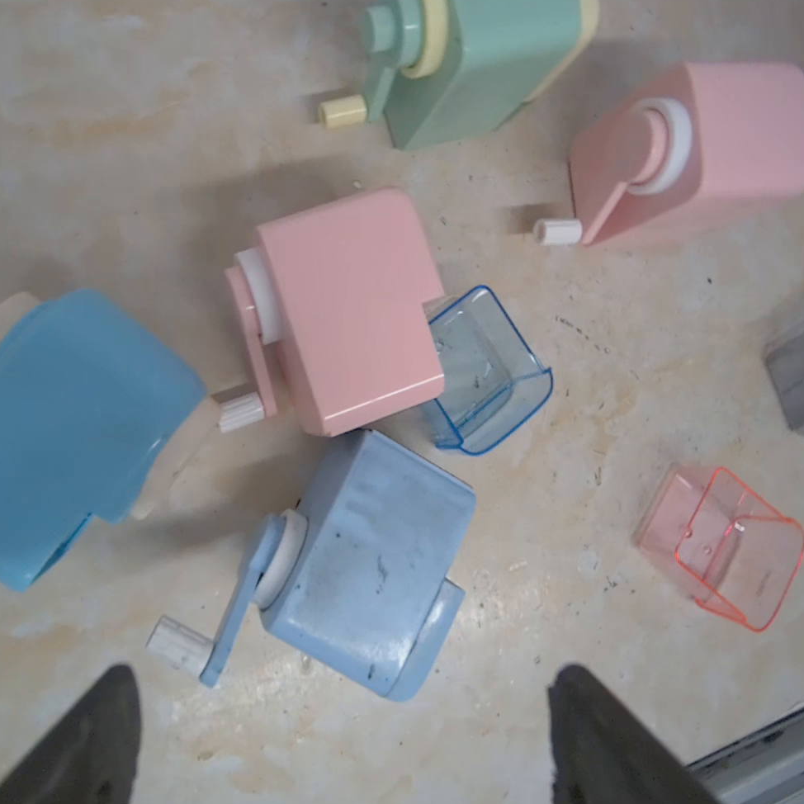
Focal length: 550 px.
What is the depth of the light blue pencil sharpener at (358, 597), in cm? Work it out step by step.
True size: about 7.3 cm
Edge pixels: (255, 536), (441, 646)
Size in pixels = sqrt((441 - 255)^2 + (646 - 536)^2) = 216 px
Distance = focal length * true size / size in pixels = 550 * 7.3 / 216 = 18.6 cm
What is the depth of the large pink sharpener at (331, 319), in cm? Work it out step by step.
True size: about 7.6 cm
Edge pixels: (329, 203), (333, 435)
Size in pixels = sqrt((333 - 329)^2 + (435 - 203)^2) = 232 px
Distance = focal length * true size / size in pixels = 550 * 7.6 / 232 = 18.0 cm
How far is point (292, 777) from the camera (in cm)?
22.9
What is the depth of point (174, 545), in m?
0.223
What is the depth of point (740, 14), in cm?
31.8
